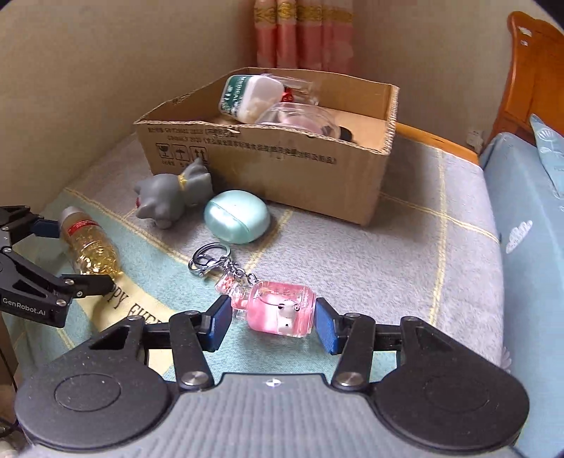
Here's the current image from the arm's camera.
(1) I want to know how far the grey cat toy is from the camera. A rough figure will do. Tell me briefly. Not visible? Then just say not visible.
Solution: Approximately 214 mm.
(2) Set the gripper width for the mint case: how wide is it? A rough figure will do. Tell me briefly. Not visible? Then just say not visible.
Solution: My estimate is 49 mm.
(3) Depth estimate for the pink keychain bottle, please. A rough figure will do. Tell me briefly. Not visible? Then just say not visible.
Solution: 129 mm, roughly.
